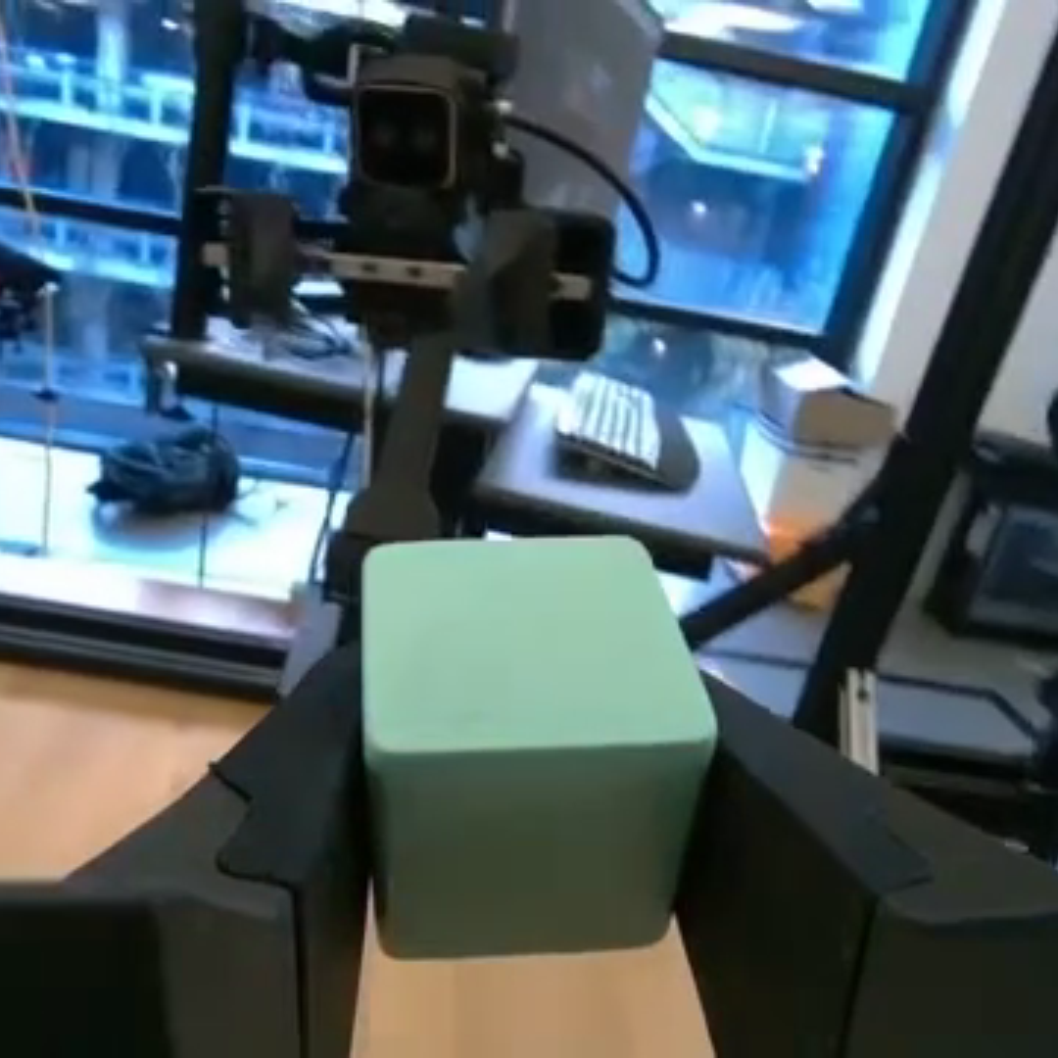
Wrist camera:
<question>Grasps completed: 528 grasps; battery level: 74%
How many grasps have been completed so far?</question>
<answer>So far, 528 grasps have been completed.</answer>
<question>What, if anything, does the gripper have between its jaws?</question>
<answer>The gripper is holding a pale green block with rounded edges.</answer>
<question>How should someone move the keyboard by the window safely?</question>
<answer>Lift it with both hands, keeping it level.</answer>
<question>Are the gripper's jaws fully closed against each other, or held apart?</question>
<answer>Held apart</answer>
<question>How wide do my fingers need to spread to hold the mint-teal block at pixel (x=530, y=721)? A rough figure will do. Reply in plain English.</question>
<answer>To grasp the mint-teal block at pixel (x=530, y=721), the gripper must open about 30 mm.</answer>
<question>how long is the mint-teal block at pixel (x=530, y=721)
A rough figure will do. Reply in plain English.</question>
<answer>At its longest, the mint-teal block at pixel (x=530, y=721) measures roughly 42 mm.</answer>
